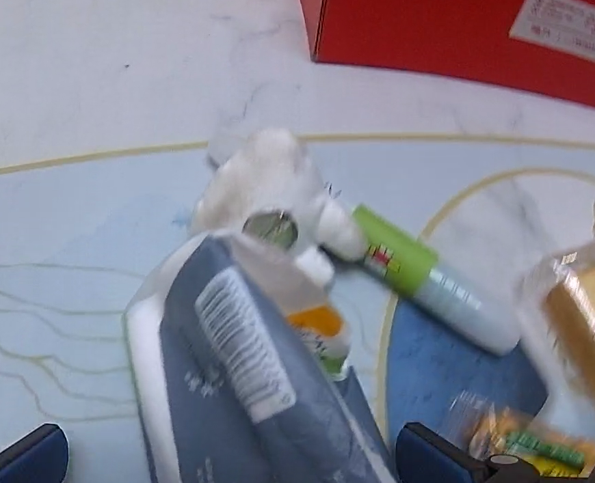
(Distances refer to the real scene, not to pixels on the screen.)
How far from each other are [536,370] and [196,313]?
0.489ft

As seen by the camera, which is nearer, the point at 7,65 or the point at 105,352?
the point at 105,352

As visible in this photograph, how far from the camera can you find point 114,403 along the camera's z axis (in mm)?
159

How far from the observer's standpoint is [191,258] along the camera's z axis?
0.112m

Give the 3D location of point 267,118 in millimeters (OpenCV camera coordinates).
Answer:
(-14, -59, 239)

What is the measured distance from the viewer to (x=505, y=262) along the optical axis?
21.4 cm

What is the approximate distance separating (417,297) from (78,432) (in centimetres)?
13.1

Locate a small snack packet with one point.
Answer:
(524, 445)

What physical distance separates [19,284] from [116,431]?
0.072 meters

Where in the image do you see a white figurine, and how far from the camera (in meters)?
[265, 186], 0.169 meters

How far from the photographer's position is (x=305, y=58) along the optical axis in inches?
10.58

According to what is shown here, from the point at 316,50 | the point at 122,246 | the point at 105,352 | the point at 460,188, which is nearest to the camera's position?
the point at 105,352

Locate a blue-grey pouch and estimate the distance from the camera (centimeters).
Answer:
(272, 432), 9.1 centimeters

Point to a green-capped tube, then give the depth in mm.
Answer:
(422, 275), 184 mm

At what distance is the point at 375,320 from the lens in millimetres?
190

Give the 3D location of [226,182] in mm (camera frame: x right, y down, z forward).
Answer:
(-24, -20, 173)

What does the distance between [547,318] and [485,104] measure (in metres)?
0.131

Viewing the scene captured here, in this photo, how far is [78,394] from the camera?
0.158 m

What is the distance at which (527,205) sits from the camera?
0.235 metres

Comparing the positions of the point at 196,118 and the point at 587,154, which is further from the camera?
the point at 587,154

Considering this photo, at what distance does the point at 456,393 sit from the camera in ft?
0.585
